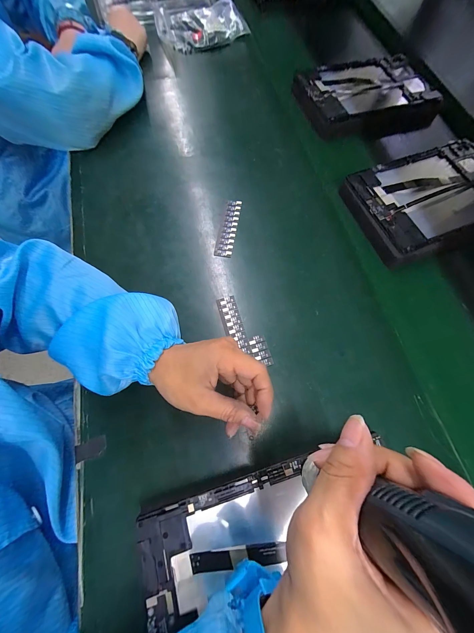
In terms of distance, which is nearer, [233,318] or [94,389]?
[94,389]

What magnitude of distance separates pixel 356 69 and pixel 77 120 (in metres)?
0.505

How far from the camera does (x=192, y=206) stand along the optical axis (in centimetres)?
35.5

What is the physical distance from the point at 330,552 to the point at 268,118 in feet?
1.699

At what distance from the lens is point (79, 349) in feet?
0.766

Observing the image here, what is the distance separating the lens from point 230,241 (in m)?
0.338

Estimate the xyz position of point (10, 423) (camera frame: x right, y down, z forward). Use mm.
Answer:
(-198, 94, 212)

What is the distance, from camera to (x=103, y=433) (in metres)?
0.262

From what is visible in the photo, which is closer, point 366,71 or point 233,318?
point 233,318

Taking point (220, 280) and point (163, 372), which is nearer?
point (163, 372)

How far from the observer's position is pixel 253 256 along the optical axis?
0.335 meters

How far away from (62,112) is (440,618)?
21.71 inches

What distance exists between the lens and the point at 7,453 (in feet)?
0.759

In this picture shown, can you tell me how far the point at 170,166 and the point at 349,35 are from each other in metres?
0.933

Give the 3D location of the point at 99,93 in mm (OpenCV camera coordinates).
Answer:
(-197, -319, 346)

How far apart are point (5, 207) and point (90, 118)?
322 mm

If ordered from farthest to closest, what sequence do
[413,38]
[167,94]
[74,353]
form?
[413,38]
[167,94]
[74,353]

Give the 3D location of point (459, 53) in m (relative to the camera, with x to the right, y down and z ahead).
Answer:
(0.607, -0.715, 0.659)

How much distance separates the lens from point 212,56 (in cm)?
47.8

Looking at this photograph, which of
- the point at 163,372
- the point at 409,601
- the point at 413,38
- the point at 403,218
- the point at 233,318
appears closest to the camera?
the point at 409,601

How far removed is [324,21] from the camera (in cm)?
73.9

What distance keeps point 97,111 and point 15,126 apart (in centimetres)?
11.7

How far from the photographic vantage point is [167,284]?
1.054 ft
